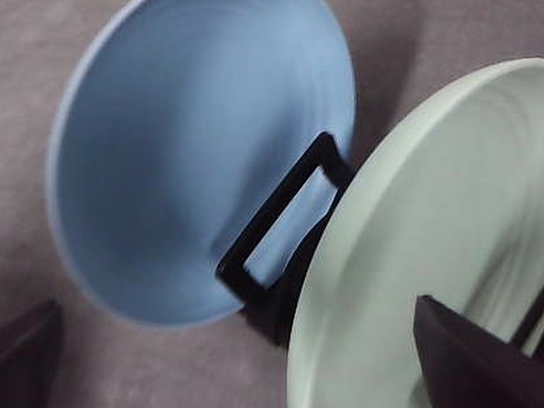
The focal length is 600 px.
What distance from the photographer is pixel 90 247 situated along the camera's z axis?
11.40 inches

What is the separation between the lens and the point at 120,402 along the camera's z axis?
38.9cm

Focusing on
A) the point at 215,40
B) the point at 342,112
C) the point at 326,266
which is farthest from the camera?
the point at 342,112

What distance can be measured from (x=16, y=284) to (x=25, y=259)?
0.020 meters

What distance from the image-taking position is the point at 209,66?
0.318 meters

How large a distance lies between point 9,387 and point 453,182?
20.5 centimetres

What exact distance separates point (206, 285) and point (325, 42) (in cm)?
16.0

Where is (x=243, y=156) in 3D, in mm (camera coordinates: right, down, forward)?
(-17, -29, 357)

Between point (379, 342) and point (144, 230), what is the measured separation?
0.448 feet

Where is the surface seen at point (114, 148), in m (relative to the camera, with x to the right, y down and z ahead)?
(-0.077, -0.027, 0.288)

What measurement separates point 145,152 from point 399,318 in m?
0.149

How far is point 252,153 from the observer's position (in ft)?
1.183

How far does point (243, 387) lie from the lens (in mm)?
373

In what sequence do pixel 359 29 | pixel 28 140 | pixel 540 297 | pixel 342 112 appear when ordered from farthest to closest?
pixel 28 140, pixel 359 29, pixel 342 112, pixel 540 297

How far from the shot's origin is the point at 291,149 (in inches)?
14.63

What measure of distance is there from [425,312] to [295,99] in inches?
10.06

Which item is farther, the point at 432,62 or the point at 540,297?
the point at 432,62

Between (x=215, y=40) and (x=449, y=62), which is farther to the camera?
(x=449, y=62)

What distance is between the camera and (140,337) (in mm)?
406

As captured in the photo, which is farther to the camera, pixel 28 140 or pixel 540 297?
pixel 28 140

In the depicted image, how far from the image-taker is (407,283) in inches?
10.38

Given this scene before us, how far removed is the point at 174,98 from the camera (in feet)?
1.018

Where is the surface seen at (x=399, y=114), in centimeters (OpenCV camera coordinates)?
(9.1, -6.4, 43.1)
